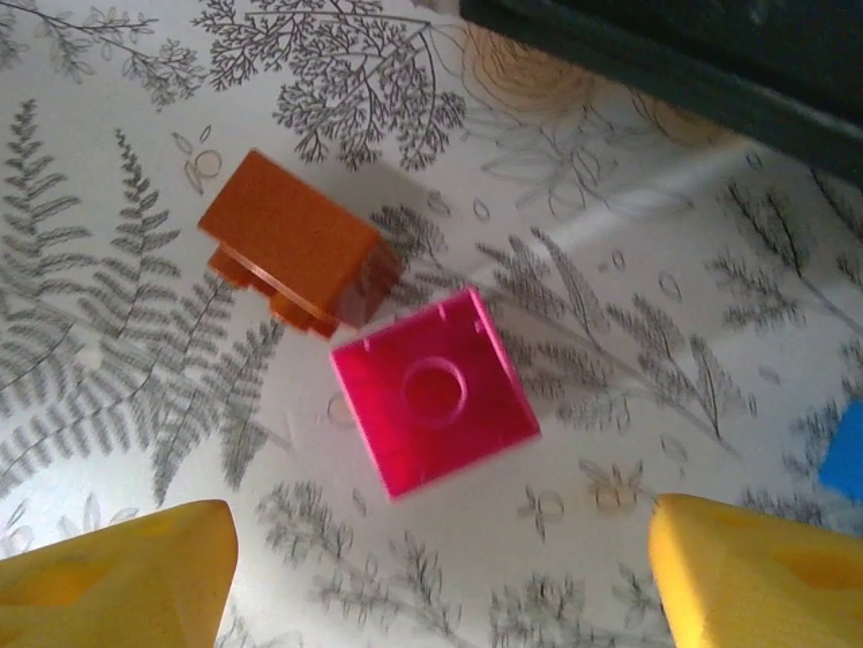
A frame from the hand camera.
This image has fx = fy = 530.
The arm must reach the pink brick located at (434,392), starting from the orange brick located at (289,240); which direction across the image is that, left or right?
right
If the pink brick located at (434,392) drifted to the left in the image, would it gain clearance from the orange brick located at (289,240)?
no
